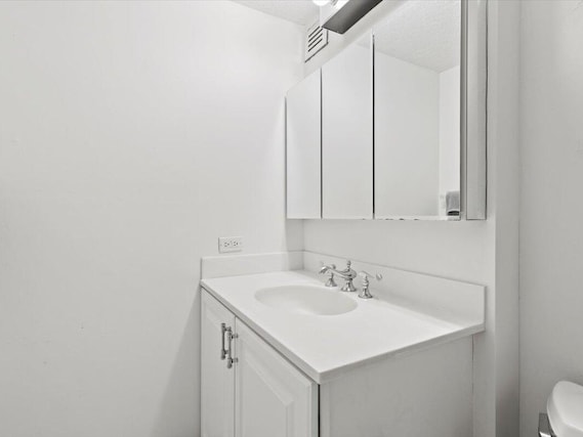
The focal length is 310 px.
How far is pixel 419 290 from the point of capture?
119cm

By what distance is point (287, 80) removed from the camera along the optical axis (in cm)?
184

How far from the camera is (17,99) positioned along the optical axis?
4.10 ft

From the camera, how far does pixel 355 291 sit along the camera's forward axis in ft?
4.50

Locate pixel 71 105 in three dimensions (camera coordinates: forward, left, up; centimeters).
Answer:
(134, 95, 48)

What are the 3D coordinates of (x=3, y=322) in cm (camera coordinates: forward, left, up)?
(124, 115, -42)

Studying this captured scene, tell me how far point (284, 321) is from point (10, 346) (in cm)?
115

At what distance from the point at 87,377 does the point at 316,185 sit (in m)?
1.35

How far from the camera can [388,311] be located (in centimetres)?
110

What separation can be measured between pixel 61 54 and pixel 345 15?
49.8 inches

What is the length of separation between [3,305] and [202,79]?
1.32 m

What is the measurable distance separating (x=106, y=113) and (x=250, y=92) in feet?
2.37

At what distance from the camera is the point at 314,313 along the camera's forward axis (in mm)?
1438

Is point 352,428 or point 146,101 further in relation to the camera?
point 146,101

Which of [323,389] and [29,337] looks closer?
[323,389]

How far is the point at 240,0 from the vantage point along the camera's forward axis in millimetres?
1678

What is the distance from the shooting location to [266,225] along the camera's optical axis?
178 cm

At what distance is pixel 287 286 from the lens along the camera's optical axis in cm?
149

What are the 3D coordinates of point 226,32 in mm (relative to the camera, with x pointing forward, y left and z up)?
(1665, 345, 992)

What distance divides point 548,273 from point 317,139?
1.07 metres

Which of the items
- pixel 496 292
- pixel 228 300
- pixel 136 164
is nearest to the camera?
pixel 496 292

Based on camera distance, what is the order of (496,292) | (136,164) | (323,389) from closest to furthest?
(323,389) → (496,292) → (136,164)
